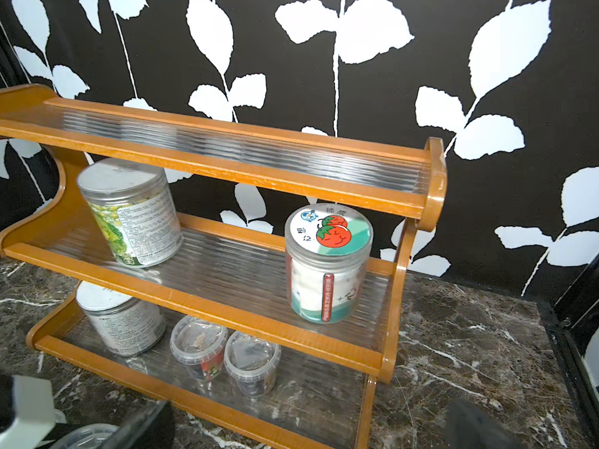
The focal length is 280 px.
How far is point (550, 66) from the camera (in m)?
0.367
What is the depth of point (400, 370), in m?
0.426
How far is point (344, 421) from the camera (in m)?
0.372
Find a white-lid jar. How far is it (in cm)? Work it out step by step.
Pixel: (128, 321)
Edge pixels: (83, 311), (160, 337)
Span in the image = sqrt((160 - 83)^2 + (337 - 311)^2) = 81 px
Physical span ≈ 10.5 cm
Depth = focal length * physical span / span in the image = 280 * 10.5 / 81 = 36.3 cm
